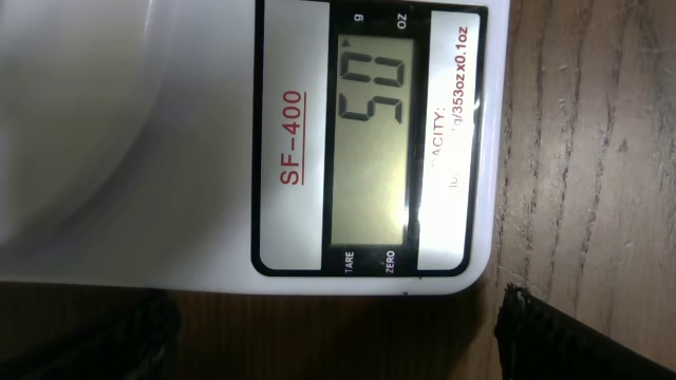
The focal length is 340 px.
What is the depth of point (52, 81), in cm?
7.4
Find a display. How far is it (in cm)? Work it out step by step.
Position in the image: (370, 214)
Opposite edges: (368, 244), (376, 37)
Span in the image = sqrt((376 - 368)^2 + (244 - 37)^2) = 207 px
Actual span: about 5.2 cm
Depth = focal length * actual span / span in the image = 340 * 5.2 / 207 = 8.5 cm
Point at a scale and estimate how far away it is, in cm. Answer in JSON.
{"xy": [303, 177], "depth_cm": 8.7}
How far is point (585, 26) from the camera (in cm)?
9.8
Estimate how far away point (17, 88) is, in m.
0.07
